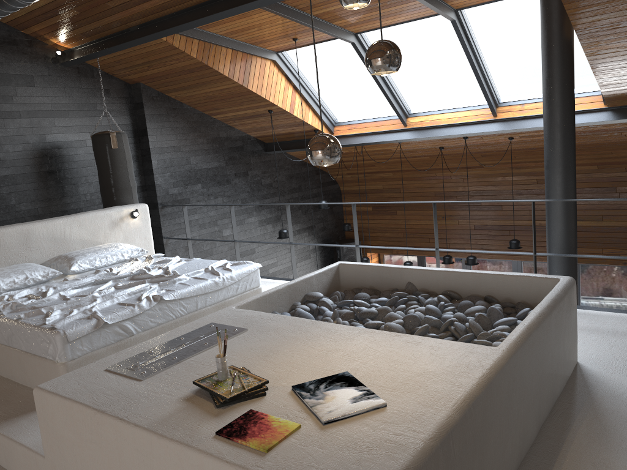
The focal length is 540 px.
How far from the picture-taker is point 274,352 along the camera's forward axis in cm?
270

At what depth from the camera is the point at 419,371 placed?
7.62 feet

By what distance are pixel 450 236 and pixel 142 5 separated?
680 cm

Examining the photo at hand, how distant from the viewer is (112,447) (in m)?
2.21

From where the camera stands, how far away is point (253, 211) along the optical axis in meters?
9.30

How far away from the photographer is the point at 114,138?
253 inches

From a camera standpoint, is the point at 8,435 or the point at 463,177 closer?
the point at 8,435

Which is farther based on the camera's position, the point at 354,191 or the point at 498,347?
the point at 354,191

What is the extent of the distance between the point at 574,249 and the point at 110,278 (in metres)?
4.31

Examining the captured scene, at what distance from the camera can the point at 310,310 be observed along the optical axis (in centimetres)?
397

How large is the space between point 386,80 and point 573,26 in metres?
2.90

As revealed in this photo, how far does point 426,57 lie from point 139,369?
18.4 feet

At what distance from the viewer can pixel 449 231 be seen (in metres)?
10.1

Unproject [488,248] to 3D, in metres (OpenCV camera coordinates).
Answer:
(3.15, 0.26, 9.76)

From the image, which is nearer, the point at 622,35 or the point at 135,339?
the point at 135,339

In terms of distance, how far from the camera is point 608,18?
4600 mm

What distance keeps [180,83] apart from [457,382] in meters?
6.22

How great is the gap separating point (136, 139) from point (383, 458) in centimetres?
684

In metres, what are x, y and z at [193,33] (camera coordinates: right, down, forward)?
(-1.41, -2.36, 6.38)

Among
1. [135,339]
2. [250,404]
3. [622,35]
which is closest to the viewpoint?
[250,404]

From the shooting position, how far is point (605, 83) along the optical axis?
575 centimetres

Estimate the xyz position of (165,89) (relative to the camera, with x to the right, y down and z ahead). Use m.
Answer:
(-2.07, -2.02, 7.59)

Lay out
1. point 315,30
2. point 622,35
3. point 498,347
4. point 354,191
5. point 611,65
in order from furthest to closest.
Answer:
point 354,191 → point 315,30 → point 611,65 → point 622,35 → point 498,347
